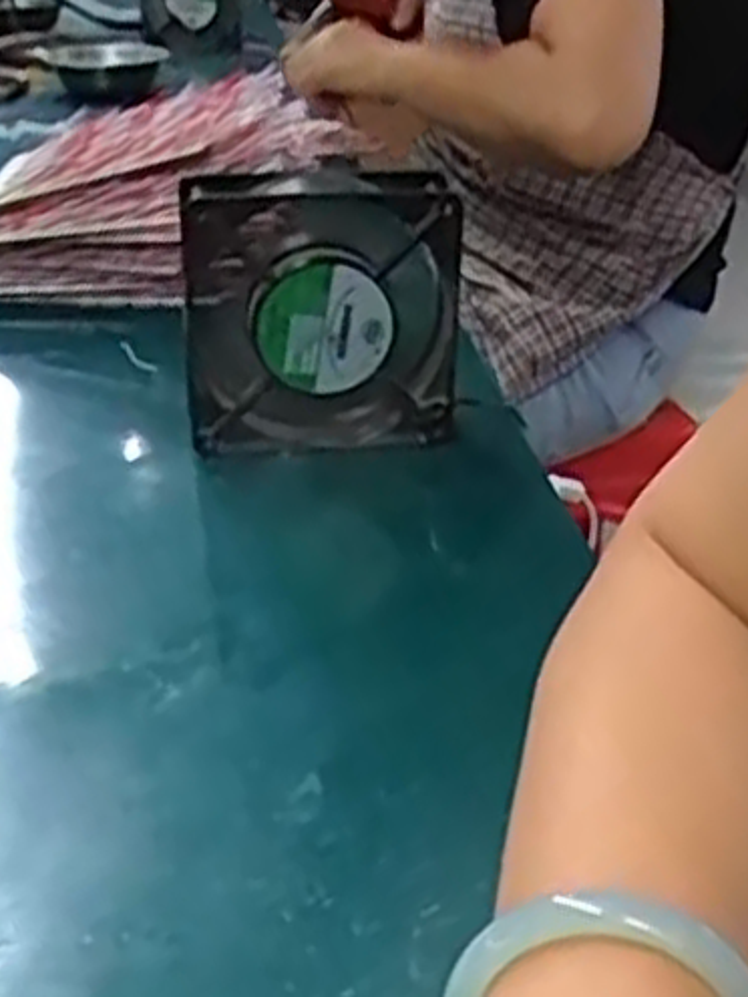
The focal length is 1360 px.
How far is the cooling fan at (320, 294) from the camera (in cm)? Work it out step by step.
Opposite edges: (320, 169), (320, 450)
True span ≈ 12.4 cm
Span in pixels = 450 − 169 = 281 px
Distance = focal length × true span / span in pixels = 1360 × 12.4 / 281 = 60.0 cm
